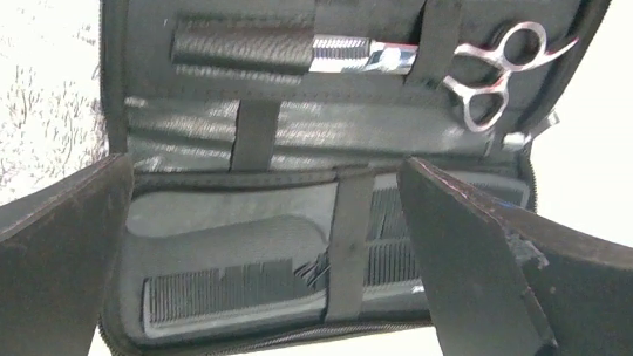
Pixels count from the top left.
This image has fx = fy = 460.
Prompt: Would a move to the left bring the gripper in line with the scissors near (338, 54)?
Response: No.

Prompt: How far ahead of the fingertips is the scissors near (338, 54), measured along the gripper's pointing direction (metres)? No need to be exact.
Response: 0.06 metres.

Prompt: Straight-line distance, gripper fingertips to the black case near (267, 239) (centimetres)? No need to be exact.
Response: 7 centimetres.

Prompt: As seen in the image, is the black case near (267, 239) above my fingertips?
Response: No.

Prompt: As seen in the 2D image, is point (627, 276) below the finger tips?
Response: Yes.

